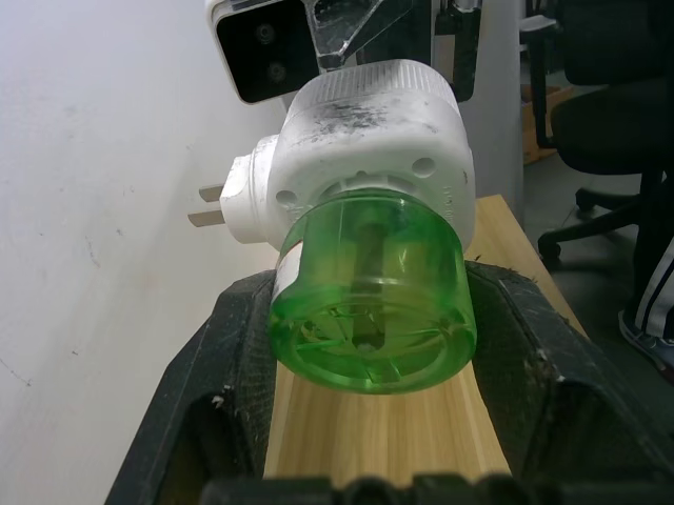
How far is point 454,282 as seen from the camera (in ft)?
0.258

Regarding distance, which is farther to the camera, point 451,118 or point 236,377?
point 451,118

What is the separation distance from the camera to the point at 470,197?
3.94 inches

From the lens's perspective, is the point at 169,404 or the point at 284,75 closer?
the point at 169,404

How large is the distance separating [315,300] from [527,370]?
0.037 meters

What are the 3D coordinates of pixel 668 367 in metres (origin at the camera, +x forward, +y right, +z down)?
(0.898, 0.730, 0.264)

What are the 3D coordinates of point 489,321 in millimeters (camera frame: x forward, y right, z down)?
(79, 29, 14)

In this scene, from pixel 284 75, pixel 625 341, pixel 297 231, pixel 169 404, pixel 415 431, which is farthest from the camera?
pixel 625 341

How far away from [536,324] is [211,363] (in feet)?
0.174

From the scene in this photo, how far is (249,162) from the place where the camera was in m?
0.115

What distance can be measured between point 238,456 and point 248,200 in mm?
65

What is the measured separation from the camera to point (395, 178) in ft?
0.307

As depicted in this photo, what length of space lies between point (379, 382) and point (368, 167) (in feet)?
0.153

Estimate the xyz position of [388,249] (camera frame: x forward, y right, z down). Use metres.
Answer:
(0.077, 0.009, 0.000)

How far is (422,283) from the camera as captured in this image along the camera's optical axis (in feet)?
0.243

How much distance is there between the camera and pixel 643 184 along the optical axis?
3.134 ft

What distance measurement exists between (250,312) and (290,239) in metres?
0.020

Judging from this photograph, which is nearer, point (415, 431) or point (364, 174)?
point (364, 174)

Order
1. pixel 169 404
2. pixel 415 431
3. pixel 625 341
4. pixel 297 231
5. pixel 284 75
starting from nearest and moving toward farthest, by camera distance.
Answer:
pixel 169 404
pixel 297 231
pixel 284 75
pixel 415 431
pixel 625 341

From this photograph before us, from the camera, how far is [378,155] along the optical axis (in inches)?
3.55

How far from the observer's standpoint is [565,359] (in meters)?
0.062

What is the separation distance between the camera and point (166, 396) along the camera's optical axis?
62 mm

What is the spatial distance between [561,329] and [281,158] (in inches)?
2.62
